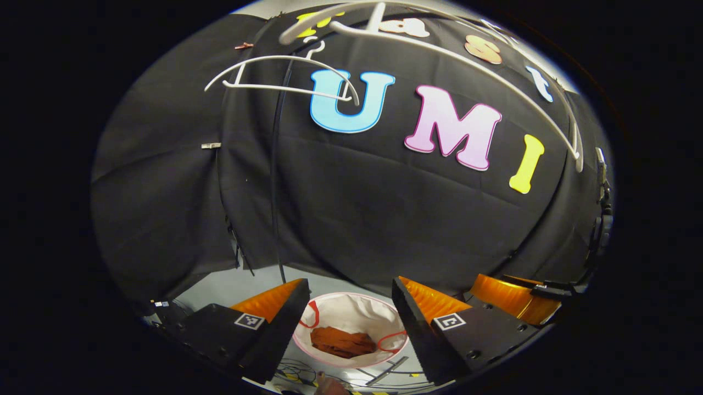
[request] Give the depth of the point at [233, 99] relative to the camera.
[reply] 612 mm.
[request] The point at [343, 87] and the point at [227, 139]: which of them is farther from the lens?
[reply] The point at [227, 139].
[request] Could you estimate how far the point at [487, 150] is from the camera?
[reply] 455 mm.
